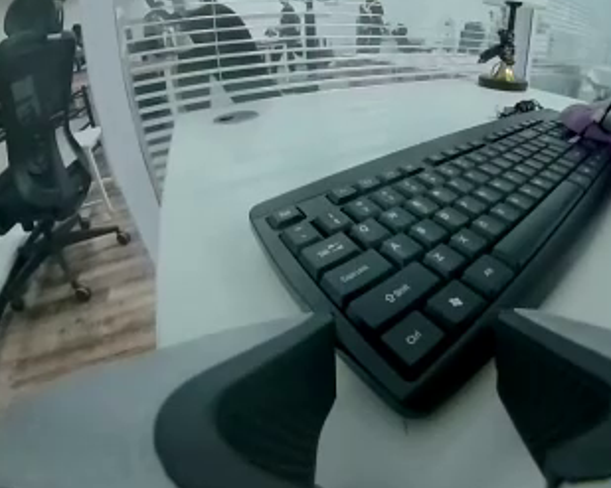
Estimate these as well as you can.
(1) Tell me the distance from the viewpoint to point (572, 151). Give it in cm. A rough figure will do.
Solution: 19 centimetres
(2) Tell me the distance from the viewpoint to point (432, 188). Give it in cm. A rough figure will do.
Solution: 18 centimetres
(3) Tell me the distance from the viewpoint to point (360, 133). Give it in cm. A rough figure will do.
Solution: 35 centimetres
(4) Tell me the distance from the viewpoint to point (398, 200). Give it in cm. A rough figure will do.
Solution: 17 centimetres
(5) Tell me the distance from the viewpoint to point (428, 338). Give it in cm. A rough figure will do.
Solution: 11 centimetres
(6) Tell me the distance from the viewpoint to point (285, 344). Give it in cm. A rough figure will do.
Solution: 8 centimetres
